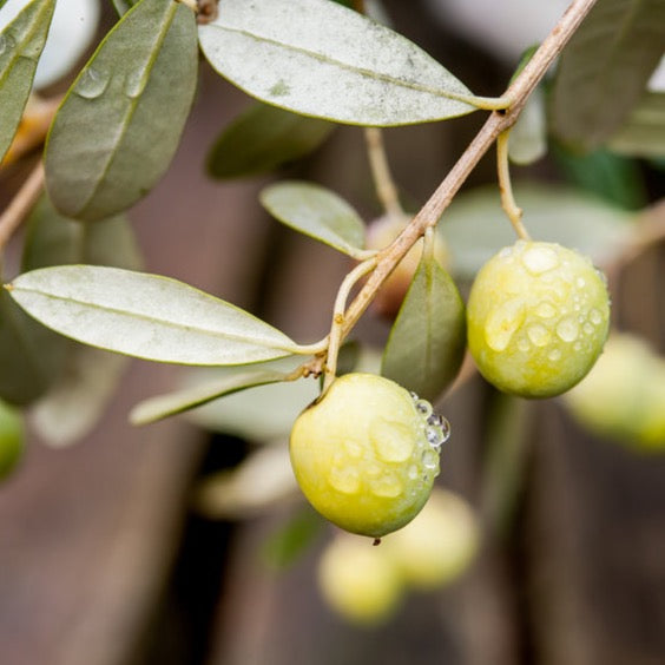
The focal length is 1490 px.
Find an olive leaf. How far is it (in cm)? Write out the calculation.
Pixel: (146, 315)
Edge pixels: (7, 287), (297, 350)
Size in pixels = √((297 − 7)² + (350 − 287)²) = 297 px
True size ≈ 3.6 cm
Depth = focal length × true size / size in pixels = 1490 × 3.6 / 297 = 18.1 cm
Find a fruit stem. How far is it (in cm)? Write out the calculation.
Pixel: (341, 320)
Edge pixels: (321, 393), (359, 263)
Size in pixels = √((359 − 321)² + (393 − 263)²) = 135 px
True size ≈ 1.6 cm
Depth = focal length × true size / size in pixels = 1490 × 1.6 / 135 = 17.7 cm
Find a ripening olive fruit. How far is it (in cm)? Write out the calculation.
Pixel: (367, 454)
Edge pixels: (364, 534), (369, 374)
Size in pixels = √((369 − 364)² + (534 − 374)²) = 160 px
True size ≈ 1.9 cm
Depth = focal length × true size / size in pixels = 1490 × 1.9 / 160 = 17.7 cm
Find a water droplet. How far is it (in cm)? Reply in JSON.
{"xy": [504, 323], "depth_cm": 18.0}
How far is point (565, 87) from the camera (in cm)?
21.7
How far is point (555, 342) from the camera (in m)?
0.179
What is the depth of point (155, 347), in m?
0.177
